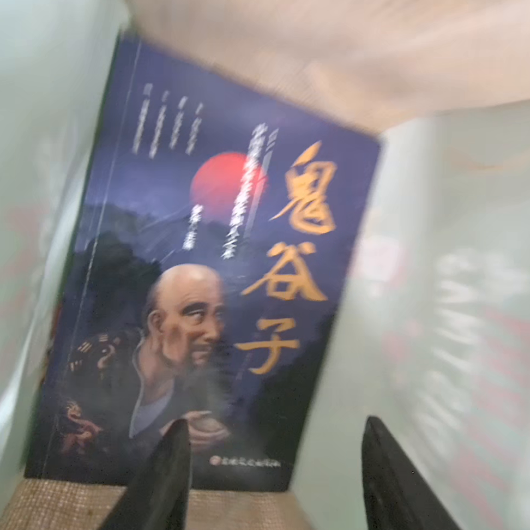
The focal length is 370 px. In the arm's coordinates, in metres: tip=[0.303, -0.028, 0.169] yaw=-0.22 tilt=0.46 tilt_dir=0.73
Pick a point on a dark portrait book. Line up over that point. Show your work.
Dark portrait book: pixel (205, 268)
Where the gripper would land: (218, 302)
Offset right in the image: about -0.007 m
Offset up in the image: about 0.019 m
Image right, in the arm's axes = (cos(yaw), sin(yaw)) = (cos(-0.22), sin(-0.22)) = (0.976, -0.218)
Image up, in the arm's axes = (-sin(yaw), cos(yaw)) = (0.218, 0.976)
Move = offset right * image right + offset up * image up = -0.007 * (0.976, -0.218) + 0.019 * (0.218, 0.976) = (-0.003, 0.020) m
New position = tip + move = (0.303, -0.028) + (-0.003, 0.020) = (0.300, -0.008) m
Length of the move = sqrt((-0.003)^2 + 0.020^2) = 0.02022 m
Lined up before moving (within 0.02 m)? 0.02022 >= 0.02, so no
